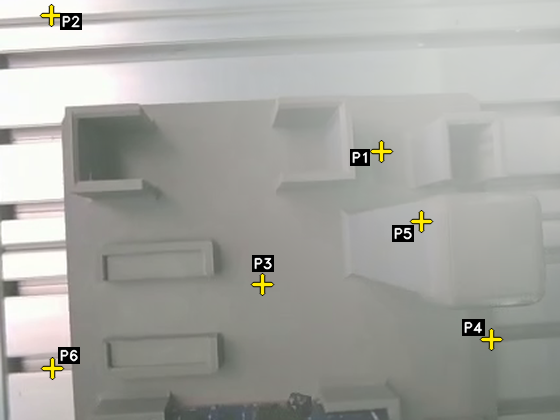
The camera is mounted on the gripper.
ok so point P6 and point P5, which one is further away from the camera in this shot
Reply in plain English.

The more distant is point P6.

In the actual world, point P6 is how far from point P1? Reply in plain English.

20.5 cm or so.

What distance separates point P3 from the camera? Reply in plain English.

Around 26.4 cm.

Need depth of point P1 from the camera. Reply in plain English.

I'd say 27.2 cm.

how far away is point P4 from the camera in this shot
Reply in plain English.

It's 27.4 cm away.

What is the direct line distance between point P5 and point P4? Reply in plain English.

About 16.7 cm.

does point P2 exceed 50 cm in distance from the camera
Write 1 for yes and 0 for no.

0

